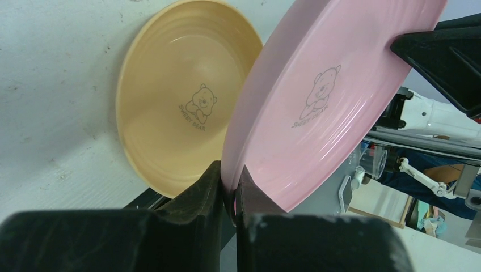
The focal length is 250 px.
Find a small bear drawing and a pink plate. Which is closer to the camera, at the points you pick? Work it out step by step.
Small bear drawing: at (199, 106), depth ≈ 26.4 cm
Pink plate: at (328, 75), depth ≈ 15.9 cm
Comparison: 15.9 < 26.4
Answer: pink plate
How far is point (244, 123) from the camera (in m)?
0.098
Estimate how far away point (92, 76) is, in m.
0.185
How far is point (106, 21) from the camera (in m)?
0.184
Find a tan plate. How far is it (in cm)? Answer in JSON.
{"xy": [195, 48], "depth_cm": 24.0}
